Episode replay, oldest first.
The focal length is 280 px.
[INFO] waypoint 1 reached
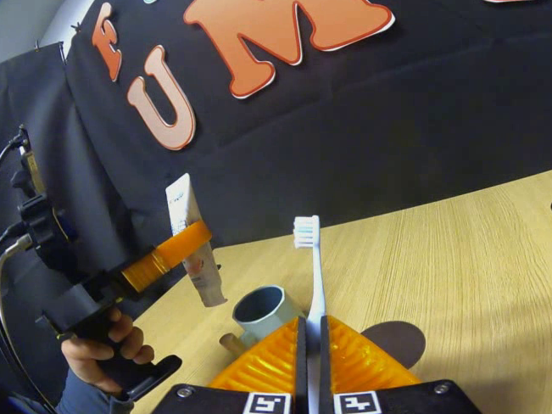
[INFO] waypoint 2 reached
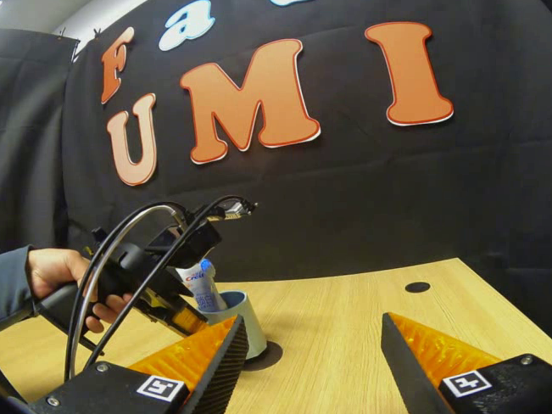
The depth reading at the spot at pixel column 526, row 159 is forty-three centimetres.
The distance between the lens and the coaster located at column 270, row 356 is thirty-six centimetres.
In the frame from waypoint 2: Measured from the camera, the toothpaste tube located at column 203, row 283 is thirty-three centimetres away.
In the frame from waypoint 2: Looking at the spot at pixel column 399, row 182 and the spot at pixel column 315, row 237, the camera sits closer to the spot at pixel column 399, row 182.
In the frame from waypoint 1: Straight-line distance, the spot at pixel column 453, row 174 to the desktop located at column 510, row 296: thirty-one centimetres.
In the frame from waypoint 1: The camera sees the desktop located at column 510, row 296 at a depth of twenty-one centimetres.
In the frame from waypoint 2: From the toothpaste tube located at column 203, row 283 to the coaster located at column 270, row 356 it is seventeen centimetres.
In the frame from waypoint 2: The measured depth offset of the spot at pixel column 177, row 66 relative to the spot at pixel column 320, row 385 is forty-four centimetres.
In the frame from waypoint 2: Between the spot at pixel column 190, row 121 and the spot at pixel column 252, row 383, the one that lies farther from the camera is the spot at pixel column 190, row 121.
